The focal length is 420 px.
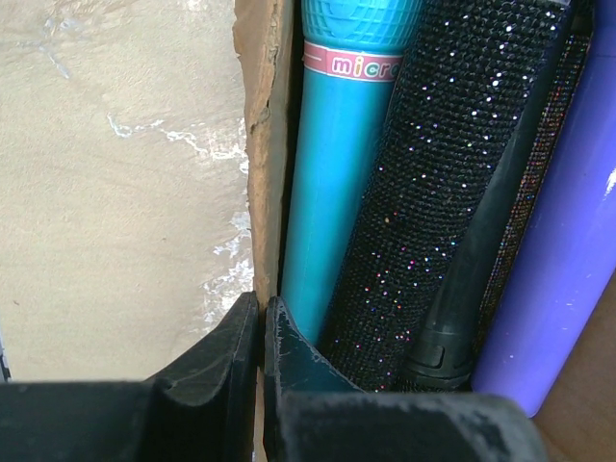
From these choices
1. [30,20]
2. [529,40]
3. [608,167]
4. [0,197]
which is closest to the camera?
[529,40]

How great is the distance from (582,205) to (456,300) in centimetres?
6.3

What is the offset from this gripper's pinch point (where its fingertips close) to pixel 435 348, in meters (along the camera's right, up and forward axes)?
(0.076, -0.031, 0.052)

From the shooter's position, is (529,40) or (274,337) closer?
(274,337)

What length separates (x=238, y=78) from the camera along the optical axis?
24.9cm

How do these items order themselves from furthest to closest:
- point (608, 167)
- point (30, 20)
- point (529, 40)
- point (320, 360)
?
point (30, 20) > point (608, 167) > point (529, 40) > point (320, 360)

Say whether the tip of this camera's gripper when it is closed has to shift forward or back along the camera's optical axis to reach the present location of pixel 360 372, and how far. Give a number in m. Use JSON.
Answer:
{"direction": "forward", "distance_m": 0.029}

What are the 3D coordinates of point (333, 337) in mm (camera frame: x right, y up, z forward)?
(10, -45, 175)

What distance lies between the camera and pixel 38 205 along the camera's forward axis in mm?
263

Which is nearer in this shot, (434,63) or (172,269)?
(434,63)

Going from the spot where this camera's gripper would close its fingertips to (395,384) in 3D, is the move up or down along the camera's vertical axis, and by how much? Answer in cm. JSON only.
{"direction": "down", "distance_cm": 4.6}

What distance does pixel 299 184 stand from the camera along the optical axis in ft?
0.531

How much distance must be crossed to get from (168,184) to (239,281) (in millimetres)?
79

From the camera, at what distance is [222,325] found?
0.106 metres

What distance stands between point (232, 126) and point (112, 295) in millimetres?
142

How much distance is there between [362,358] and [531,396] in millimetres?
81

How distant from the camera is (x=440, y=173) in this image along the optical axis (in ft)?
0.450

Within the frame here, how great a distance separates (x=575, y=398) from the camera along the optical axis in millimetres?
185

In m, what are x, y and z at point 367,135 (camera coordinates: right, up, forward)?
(0.021, 0.034, 0.151)

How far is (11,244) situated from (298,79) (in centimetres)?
23.6

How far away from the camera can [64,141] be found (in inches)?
10.01

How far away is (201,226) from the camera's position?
26.9 centimetres

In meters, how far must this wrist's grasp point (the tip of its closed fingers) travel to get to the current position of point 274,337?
0.049

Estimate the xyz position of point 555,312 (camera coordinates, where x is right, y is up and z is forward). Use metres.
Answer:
(0.098, -0.032, 0.169)

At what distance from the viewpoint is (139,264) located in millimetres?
273

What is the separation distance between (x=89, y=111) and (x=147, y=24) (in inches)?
2.52

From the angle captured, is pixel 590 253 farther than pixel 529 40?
Yes
